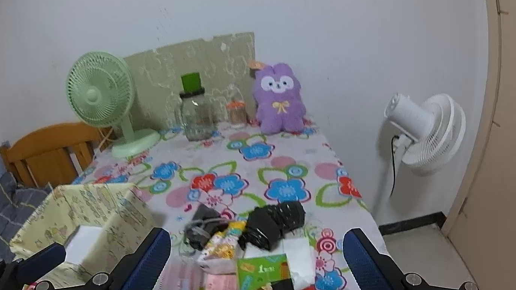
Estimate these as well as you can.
**Question:** Measure the width of the purple plush rabbit from the image. Give it in centimeters.
**Answer:** 12.0cm

**Question:** What's the depth of the purple plush rabbit in this frame in centimeters?
**Answer:** 60.0cm

**Question:** Find the distance between the white floor fan and the camera. Give it in centimeters.
**Answer:** 54.5cm

